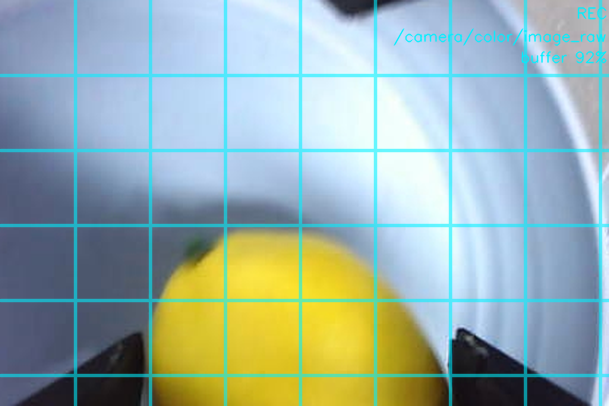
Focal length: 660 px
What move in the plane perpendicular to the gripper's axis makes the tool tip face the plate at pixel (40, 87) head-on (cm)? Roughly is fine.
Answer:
In the wrist camera view, aligning the jaws with the plate at pixel (40, 87) takes a move of 7 cm to the left and 4 cm up.
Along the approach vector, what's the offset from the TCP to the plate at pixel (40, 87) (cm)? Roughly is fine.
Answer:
The plate at pixel (40, 87) lies ahead of the gripper tips, along the gripper axis, by 6 cm.
